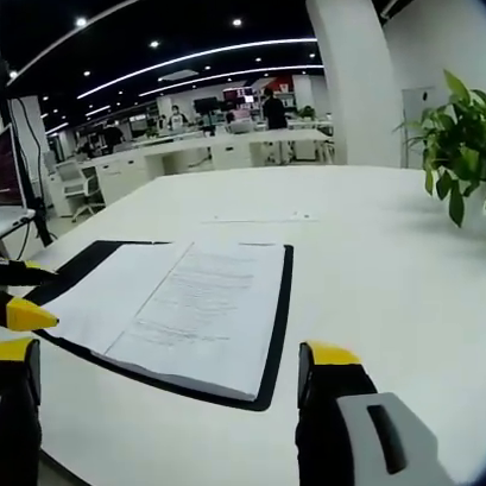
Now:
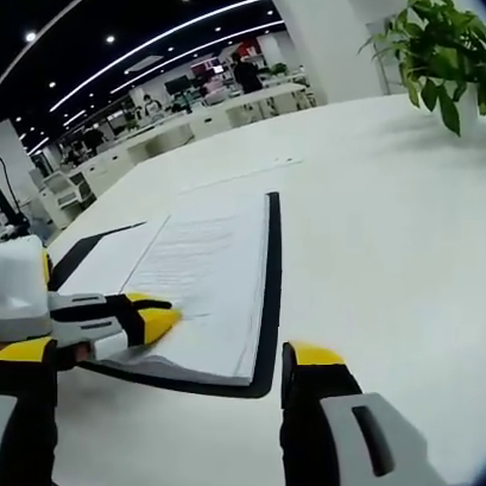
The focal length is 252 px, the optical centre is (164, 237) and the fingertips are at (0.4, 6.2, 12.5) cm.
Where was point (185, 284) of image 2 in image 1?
[205, 310]
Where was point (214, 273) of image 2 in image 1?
[232, 307]
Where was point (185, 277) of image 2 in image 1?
[205, 304]
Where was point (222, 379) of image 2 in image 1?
[232, 393]
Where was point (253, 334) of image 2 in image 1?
[261, 362]
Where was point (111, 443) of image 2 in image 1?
[122, 434]
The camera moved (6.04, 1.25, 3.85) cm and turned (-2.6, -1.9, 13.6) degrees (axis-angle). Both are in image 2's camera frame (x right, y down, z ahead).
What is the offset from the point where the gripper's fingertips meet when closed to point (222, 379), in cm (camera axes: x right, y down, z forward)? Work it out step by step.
Same point in image 1: (232, 393)
Lens distortion: too large to triangulate
Depth by eye: about 16.6 cm
Right of the camera: about 4.4 cm
Down from the camera: about 10.8 cm
Offset = (right, down, depth) - fingertips = (4.4, 10.8, 16.6) - (0.4, 6.2, 12.5) = (4.0, 4.6, 4.1) cm
Between the fingers? no
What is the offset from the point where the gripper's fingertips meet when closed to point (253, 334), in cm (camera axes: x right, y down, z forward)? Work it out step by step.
Same point in image 1: (261, 362)
Lens distortion: too large to triangulate
Depth by eye: about 18.3 cm
Right of the camera: about 7.2 cm
Down from the camera: about 7.8 cm
Offset = (right, down, depth) - fingertips = (7.2, 7.8, 18.3) - (0.4, 6.2, 12.5) = (6.8, 1.6, 5.8) cm
Between the fingers? no
